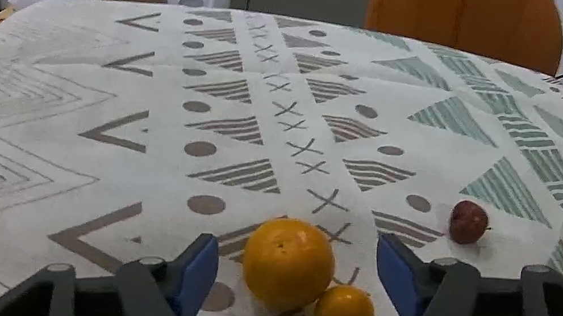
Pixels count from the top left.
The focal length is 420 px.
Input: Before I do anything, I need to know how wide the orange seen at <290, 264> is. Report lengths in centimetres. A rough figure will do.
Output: 4 centimetres.
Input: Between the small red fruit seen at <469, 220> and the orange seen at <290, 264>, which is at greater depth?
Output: The small red fruit.
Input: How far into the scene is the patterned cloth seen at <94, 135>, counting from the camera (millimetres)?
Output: 231 millimetres.
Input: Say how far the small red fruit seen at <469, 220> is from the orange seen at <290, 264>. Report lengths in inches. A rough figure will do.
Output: 5 inches.
